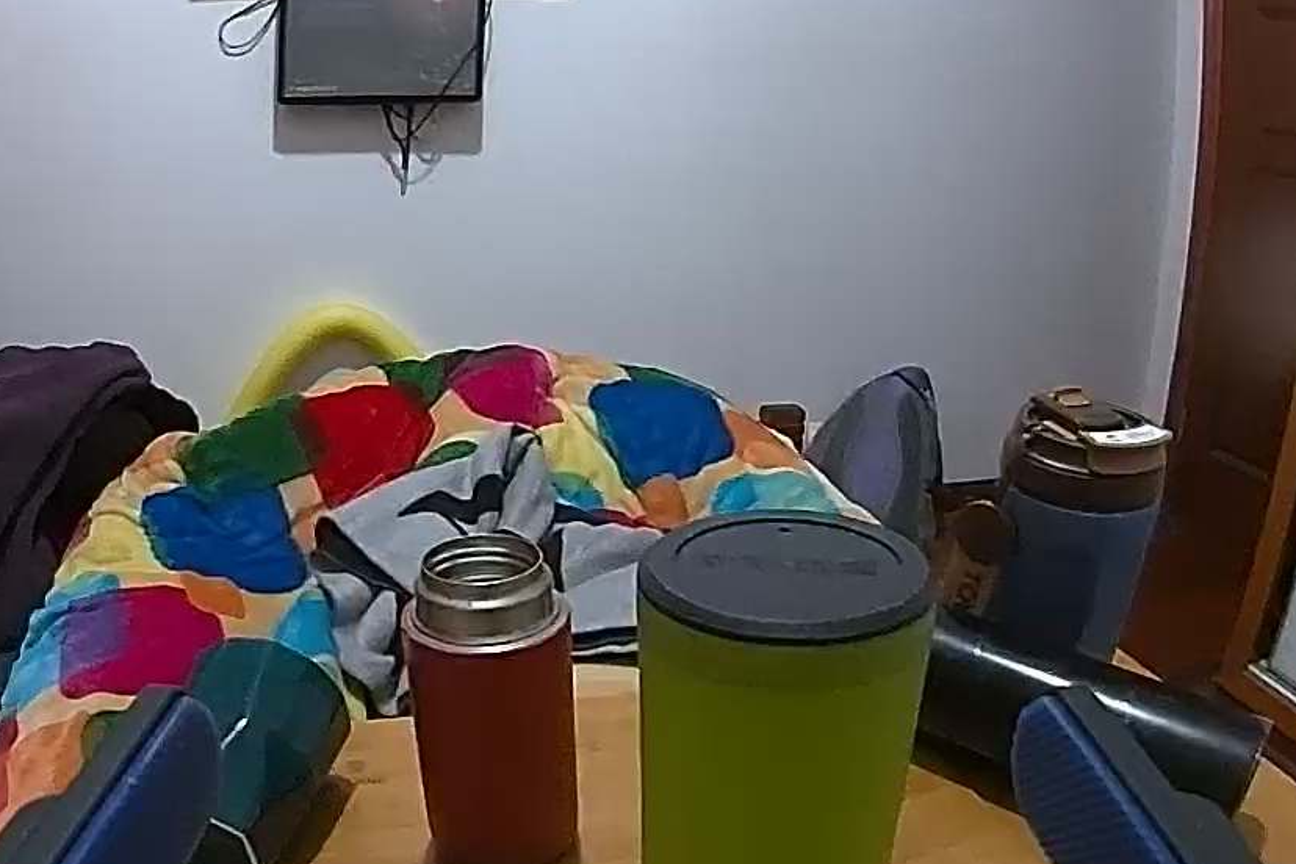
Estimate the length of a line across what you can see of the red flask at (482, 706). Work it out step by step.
True size ≈ 5.8 cm
Endpoints: (414, 710), (575, 701)
Size in pixels = √((575 - 414)² + (710 - 701)²) = 161 px
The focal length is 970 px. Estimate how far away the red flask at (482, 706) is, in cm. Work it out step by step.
Depth = focal length × true size / size in pixels = 970 × 5.8 / 161 = 34.9 cm
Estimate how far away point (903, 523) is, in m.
2.041
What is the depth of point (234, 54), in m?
1.714
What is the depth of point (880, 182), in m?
2.141
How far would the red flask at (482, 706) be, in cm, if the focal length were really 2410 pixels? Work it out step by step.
Depth = focal length × true size / size in pixels = 2410 × 5.8 / 161 = 86.8 cm
